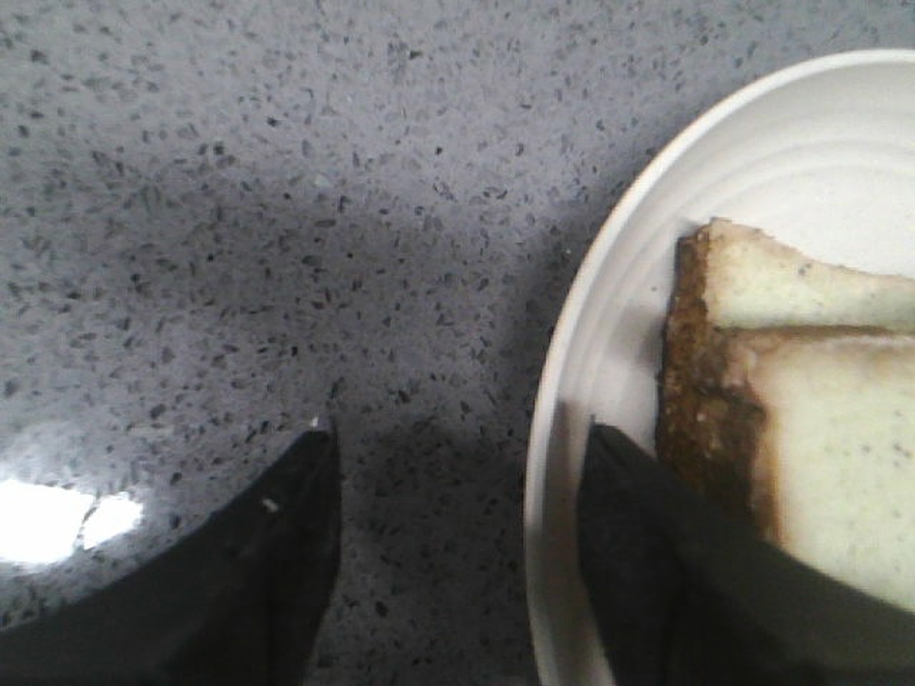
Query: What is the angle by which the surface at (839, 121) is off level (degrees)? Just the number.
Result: 51
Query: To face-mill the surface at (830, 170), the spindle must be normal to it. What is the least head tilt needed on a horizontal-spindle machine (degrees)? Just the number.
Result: 64
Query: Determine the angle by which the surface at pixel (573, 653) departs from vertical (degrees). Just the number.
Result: 45
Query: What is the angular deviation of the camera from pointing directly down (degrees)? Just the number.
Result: 17
